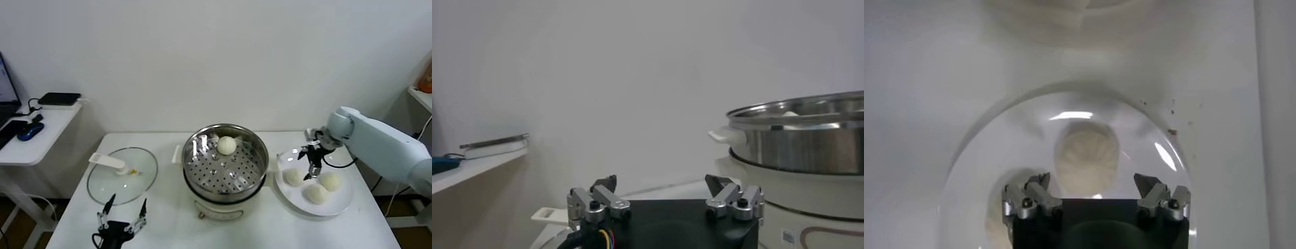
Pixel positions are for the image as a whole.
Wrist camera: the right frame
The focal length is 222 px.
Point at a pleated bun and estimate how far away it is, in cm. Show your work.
Pixel: (1088, 154)
Endpoints: (1055, 156), (1118, 161)
Size in the image = √((1118 − 1055)² + (161 − 156)²) = 63 px
Real size ≈ 8.6 cm
Distance from the camera = focal length × real size ÷ size in the image = 222 × 8.6 ÷ 63 = 30.3 cm
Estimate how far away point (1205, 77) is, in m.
0.338
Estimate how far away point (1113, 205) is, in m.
0.158
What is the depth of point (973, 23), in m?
0.301
